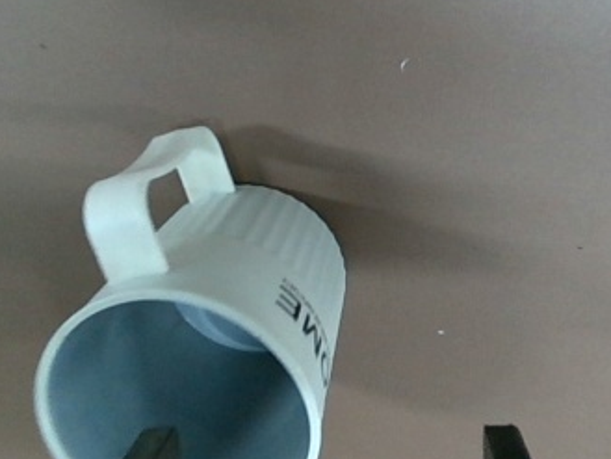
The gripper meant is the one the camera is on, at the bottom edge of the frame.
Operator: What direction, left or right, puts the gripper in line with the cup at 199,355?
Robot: left
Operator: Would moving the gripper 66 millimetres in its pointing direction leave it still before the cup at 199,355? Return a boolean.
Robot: True
